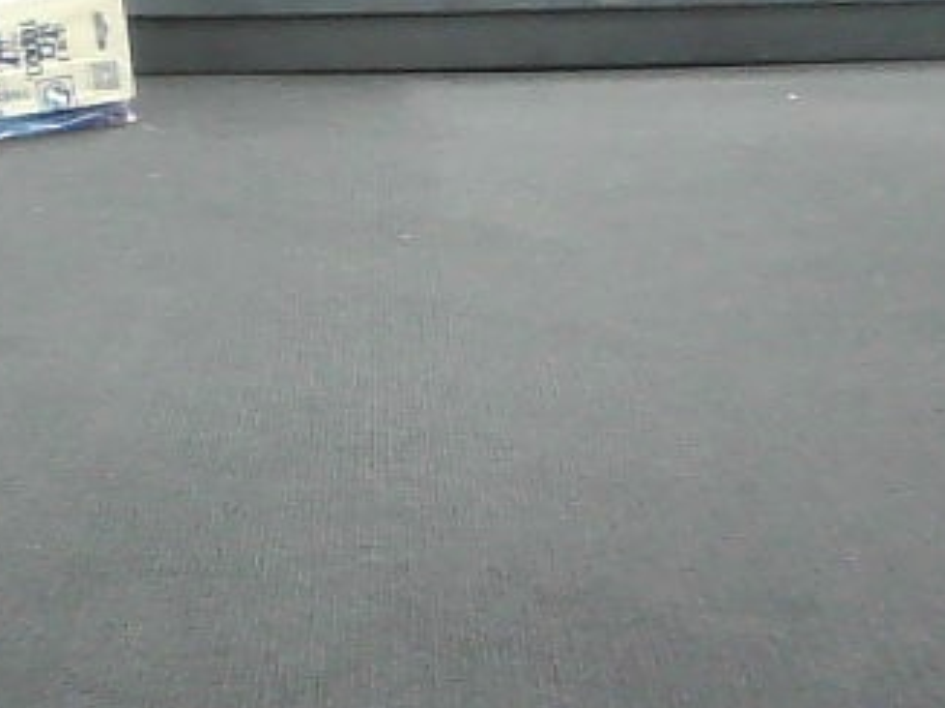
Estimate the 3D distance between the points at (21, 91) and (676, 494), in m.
0.578
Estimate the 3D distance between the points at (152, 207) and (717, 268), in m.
0.284
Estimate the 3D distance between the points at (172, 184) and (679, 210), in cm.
26.6
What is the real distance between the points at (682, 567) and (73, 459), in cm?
18.9
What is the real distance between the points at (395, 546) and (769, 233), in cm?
34.2
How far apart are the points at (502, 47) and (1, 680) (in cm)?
79.6
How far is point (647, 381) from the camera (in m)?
0.500
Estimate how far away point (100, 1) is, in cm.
86.7
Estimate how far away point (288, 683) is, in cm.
33.6
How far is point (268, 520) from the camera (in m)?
0.409
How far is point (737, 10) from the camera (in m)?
1.006
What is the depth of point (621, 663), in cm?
33.9
